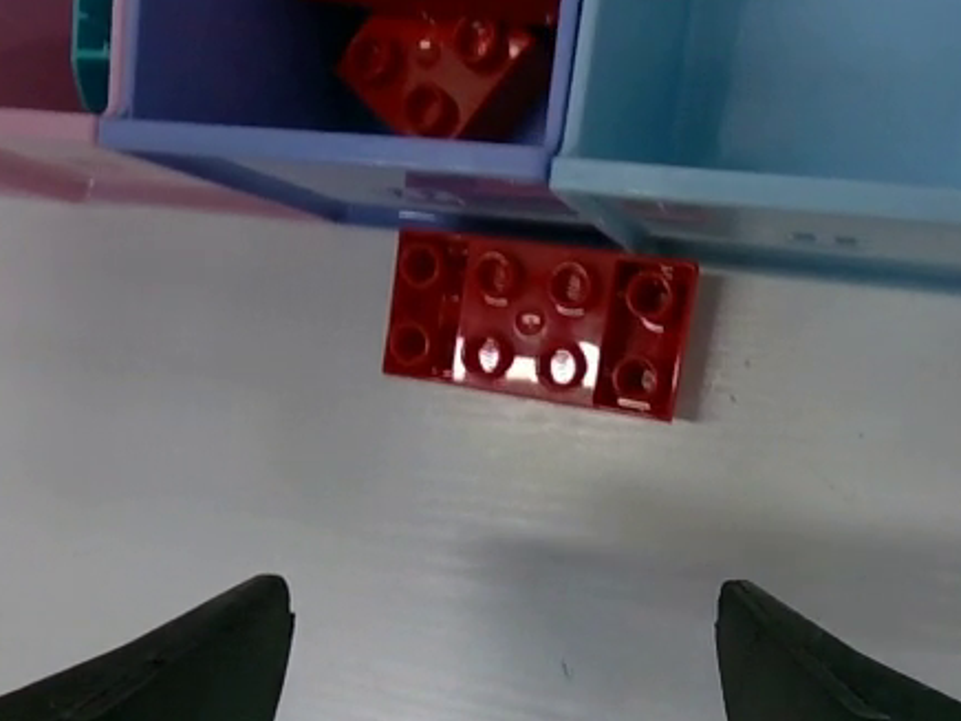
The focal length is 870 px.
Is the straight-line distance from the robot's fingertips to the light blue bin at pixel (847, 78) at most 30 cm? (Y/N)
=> Y
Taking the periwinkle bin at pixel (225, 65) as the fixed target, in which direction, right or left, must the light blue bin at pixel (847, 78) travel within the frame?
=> left
